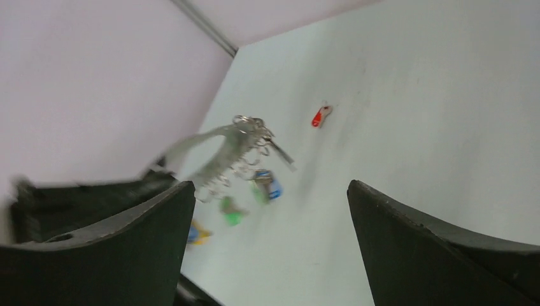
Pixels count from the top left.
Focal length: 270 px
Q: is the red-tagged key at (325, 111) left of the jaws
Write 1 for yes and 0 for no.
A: 0
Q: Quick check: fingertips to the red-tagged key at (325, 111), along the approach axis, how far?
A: 33.4 centimetres
